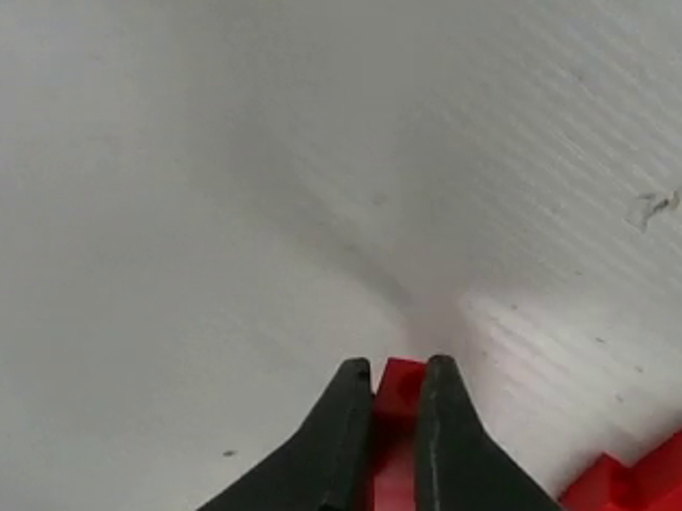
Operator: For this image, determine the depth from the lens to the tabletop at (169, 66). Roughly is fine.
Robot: 16 centimetres
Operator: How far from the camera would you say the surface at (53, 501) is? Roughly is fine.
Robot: 21 centimetres
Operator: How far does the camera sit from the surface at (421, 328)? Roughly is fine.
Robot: 17 centimetres
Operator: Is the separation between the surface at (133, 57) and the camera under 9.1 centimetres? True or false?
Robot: false
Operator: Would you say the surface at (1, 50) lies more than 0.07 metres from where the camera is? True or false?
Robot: true
